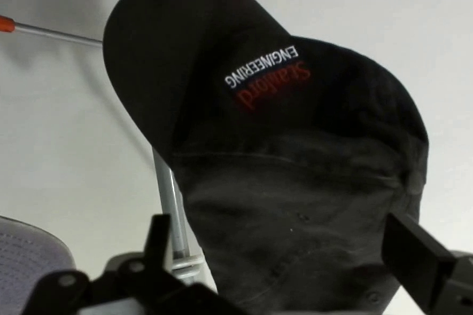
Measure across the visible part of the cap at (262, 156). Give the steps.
Real size ≈ 15.8 cm
Endpoints: (161, 156), (427, 156)
Size in the image = 427 - 161 = 266 px
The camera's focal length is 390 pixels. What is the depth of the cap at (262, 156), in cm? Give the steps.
Distance from the camera = focal length * real size / size in the image = 390 * 15.8 / 266 = 23.2 cm
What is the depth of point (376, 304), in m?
0.214
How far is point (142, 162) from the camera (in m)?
0.697
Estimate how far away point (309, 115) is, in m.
0.251
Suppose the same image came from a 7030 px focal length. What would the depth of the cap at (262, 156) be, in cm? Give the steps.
Distance from the camera = focal length * real size / size in the image = 7030 * 15.8 / 266 = 417.6 cm
